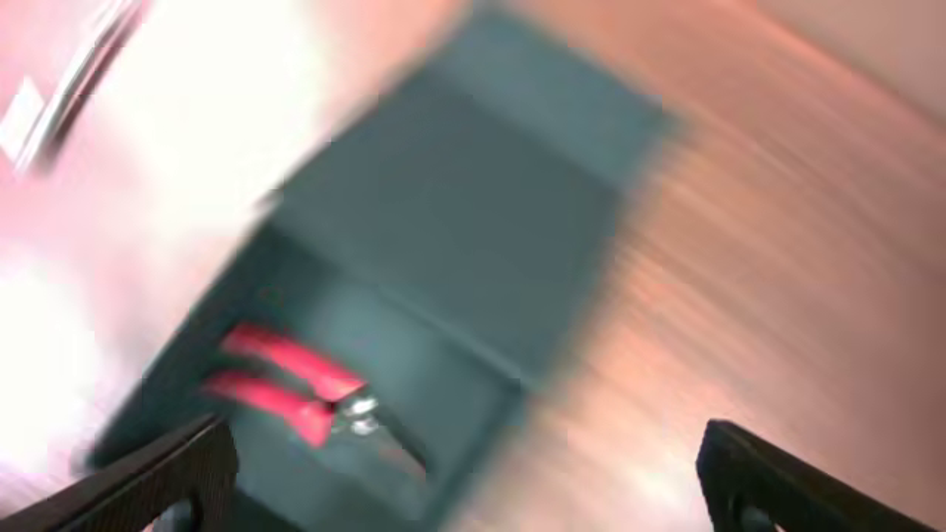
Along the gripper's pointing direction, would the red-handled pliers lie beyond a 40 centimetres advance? no
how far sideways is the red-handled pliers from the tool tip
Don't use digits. left by eight centimetres
